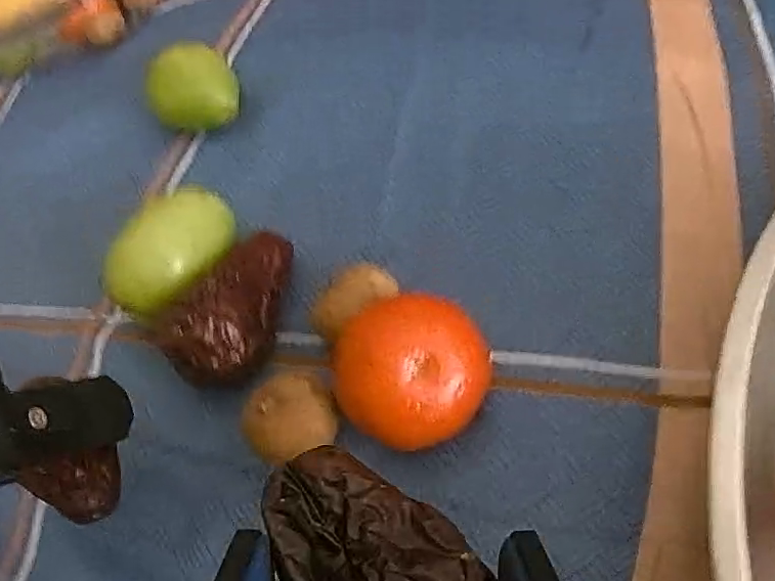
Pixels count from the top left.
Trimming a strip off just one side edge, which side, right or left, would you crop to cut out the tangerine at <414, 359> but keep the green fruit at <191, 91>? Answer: right
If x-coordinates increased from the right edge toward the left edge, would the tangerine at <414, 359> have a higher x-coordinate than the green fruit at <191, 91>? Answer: no
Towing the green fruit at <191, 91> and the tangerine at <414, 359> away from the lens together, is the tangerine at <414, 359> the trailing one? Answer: yes
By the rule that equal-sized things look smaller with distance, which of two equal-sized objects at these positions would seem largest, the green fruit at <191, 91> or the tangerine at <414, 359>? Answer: the tangerine
